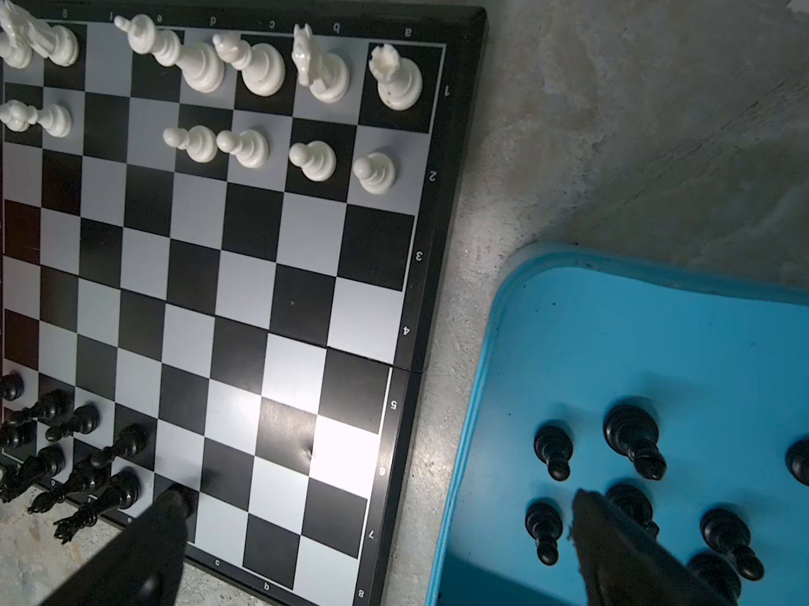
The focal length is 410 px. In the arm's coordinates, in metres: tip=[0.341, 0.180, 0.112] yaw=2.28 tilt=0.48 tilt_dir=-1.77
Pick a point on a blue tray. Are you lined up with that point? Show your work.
Blue tray: at (752, 365)
Spot straight below the gripper: (439, 374)
Gap right in the image ≈ 0.120 m
Gap up in the image ≈ 0.016 m
Image right, in the arm's axes = (cos(yaw), sin(yaw)) = (cos(2.28), sin(2.28)) = (-0.651, 0.759)
Image up, in the arm's axes = (-sin(yaw), cos(yaw)) = (-0.759, -0.651)
Move = gap right × image right + gap up × image up = 0.120 × (-0.651, 0.759) + 0.016 × (-0.759, -0.651) = (-0.090, 0.081) m
Goal = tip + move = (0.341, 0.180) + (-0.090, 0.081) = (0.251, 0.261) m
Length of the move = √((-0.090)² + 0.081²) = 0.121 m
Lined up (within 0.02 m)? 0.121 ≥ 0.02, so no
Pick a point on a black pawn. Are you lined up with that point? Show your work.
Black pawn: at (631, 428)
Spot straight below the gripper: (439, 374)
Gap right in the image ≈ 0.079 m
Gap up in the image ≈ -0.010 m
Image right, in the arm's axes = (cos(yaw), sin(yaw)) = (cos(2.28), sin(2.28)) = (-0.651, 0.759)
Image up, in the arm's axes = (-sin(yaw), cos(yaw)) = (-0.759, -0.651)
Move = gap right × image right + gap up × image up = 0.079 × (-0.651, 0.759) + (-0.010) × (-0.759, -0.651) = (-0.044, 0.066) m
Goal = tip + move = (0.341, 0.180) + (-0.044, 0.066) = (0.297, 0.246) m
Length of the move = √((-0.044)² + 0.066²) = 0.079 m
Lined up (within 0.02 m)? 0.079 ≥ 0.02, so no
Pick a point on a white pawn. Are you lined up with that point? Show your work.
White pawn: at (245, 146)
Spot straight below the gripper: (439, 374)
Gap right in the image ≈ -0.083 m
Gap up in the image ≈ 0.099 m
Image right, in the arm's axes = (cos(yaw), sin(yaw)) = (cos(2.28), sin(2.28)) = (-0.651, 0.759)
Image up, in the arm's axes = (-sin(yaw), cos(yaw)) = (-0.759, -0.651)
Move = gap right × image right + gap up × image up = -0.083 × (-0.651, 0.759) + 0.099 × (-0.759, -0.651) = (-0.021, -0.127) m
Goal = tip + move = (0.341, 0.180) + (-0.021, -0.127) = (0.320, 0.053) m
Length of the move = √((-0.021)² + (-0.127)²) = 0.129 m
Lined up (within 0.02 m)? 0.129 ≥ 0.02, so no
